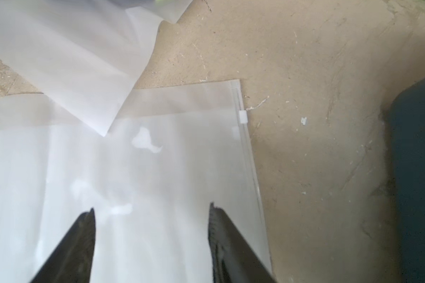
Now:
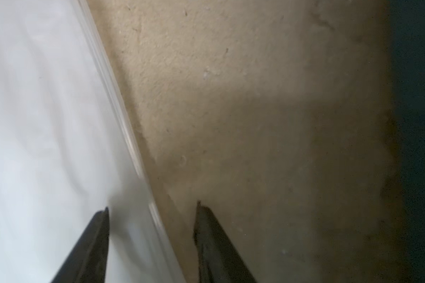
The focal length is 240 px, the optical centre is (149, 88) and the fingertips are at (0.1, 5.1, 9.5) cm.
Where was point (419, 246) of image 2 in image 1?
out of view
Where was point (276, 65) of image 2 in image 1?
[343, 246]
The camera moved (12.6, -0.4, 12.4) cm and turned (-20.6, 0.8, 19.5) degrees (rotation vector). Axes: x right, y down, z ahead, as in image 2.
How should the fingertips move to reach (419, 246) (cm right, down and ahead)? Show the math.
Same point in image 1: out of view, so can't triangulate
Depth by eye ≈ 8.1 cm
Right of the camera ≈ 9.1 cm
Down from the camera ≈ 5.0 cm
Offset = (right, down, depth) - fingertips = (9.1, 5.0, 8.1) - (0.1, 5.1, 9.5) = (9.0, -0.1, -1.4) cm
Would closing now pinch that exact spot? no
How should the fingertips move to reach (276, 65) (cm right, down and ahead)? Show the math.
Same point in image 1: (343, 246)
Lens distortion: small
With the camera's turn undone = (343, 246) rotated by (20.6, -0.8, -19.5) degrees = (341, 82)
Parallax in x = 341 - 276 = 65 px
Pixels from centre = 341 - 149 = 192 px
Depth = (focal length × move right - pixels from centre × move ahead) / parallax = (240 × 12.6 - 192 × 12.4) / 65 = (3024 - 2380.8) / 65 = 643.2 / 65 = 9.9 cm
Right of the camera = (x - centre x) × depth / focal length = (276 - 149) × 9.9 / 240 = 5.2 cm
Down from the camera = (y - centre y) × depth / focal length = (65 - 88) × 9.9 / 240 = -0.9 cm
Offset = (right, down, depth) - fingertips = (5.2, -0.9, 9.9) - (0.1, 5.1, 9.5) = (5.1, -6.0, 0.4) cm
Would closing now pinch that exact spot? no
